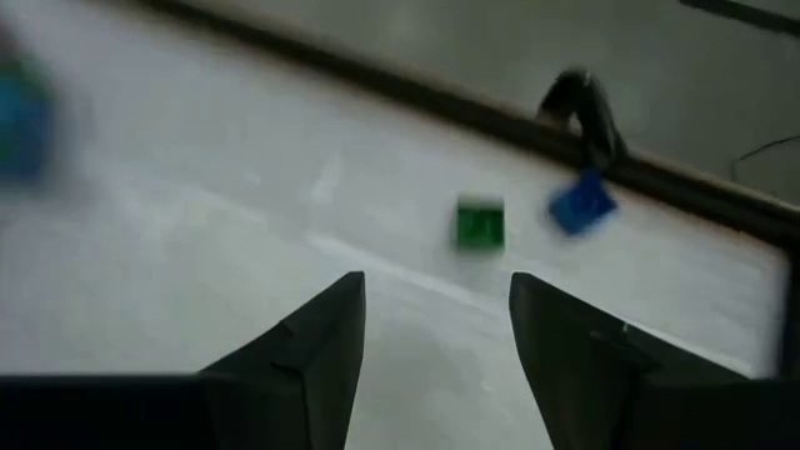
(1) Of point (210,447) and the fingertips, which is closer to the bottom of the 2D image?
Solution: Point (210,447).
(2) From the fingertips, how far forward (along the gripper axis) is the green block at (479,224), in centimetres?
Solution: 16.5 centimetres.
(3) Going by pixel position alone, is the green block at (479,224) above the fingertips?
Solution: Yes.
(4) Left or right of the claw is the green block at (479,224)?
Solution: Right.
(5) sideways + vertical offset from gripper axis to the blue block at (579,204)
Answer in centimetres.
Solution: Right: 10.9 centimetres, down: 2.6 centimetres.
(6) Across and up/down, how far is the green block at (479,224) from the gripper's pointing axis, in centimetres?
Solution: Right: 4.3 centimetres, down: 4.0 centimetres.
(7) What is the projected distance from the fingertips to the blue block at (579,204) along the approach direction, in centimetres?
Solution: 16.4 centimetres.
